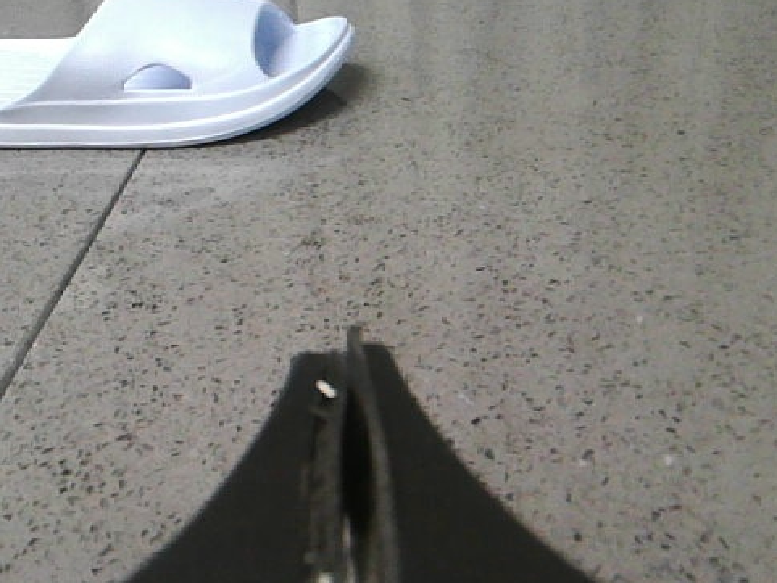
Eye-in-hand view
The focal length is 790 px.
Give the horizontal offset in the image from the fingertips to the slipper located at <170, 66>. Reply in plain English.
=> Lining my fingers up with the slipper located at <170, 66> takes a sideways move of 7.8 centimetres to the left.
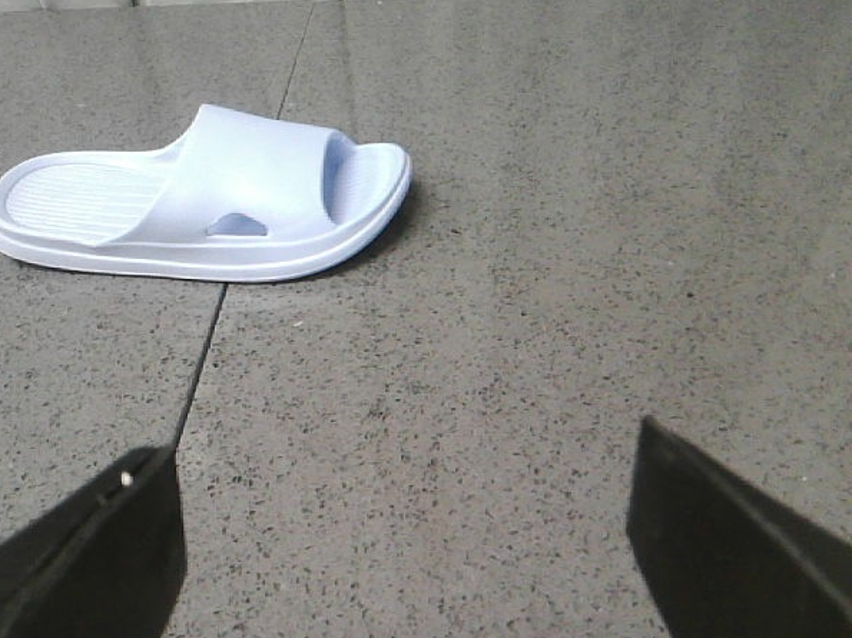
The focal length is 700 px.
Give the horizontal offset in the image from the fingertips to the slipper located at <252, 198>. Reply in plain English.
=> Lining my fingers up with the slipper located at <252, 198> takes a sideways move of 7.5 centimetres to the left.
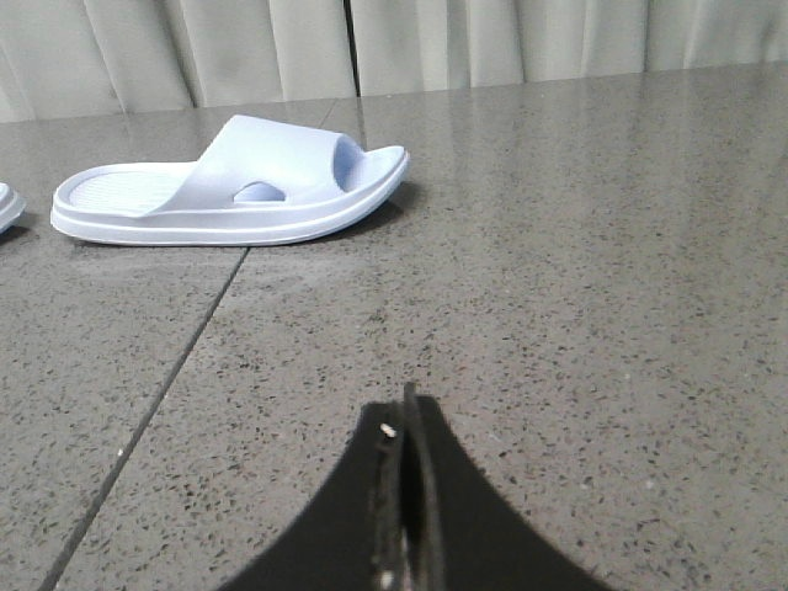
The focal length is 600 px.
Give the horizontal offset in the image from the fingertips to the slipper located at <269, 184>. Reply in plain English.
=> Lining my fingers up with the slipper located at <269, 184> takes a sideways move of 7.8 centimetres to the left.
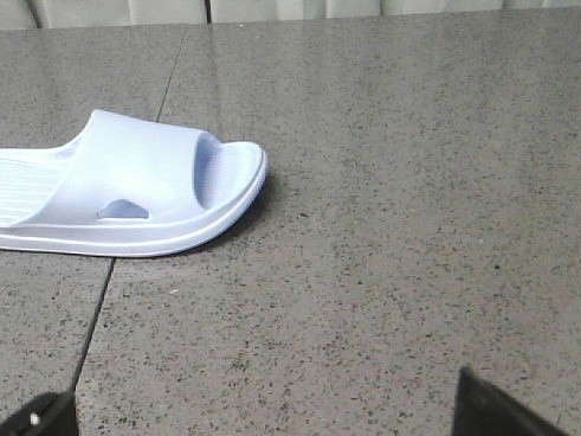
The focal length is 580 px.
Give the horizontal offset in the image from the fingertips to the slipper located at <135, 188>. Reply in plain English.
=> Lining my fingers up with the slipper located at <135, 188> takes a sideways move of 7.7 centimetres to the left.
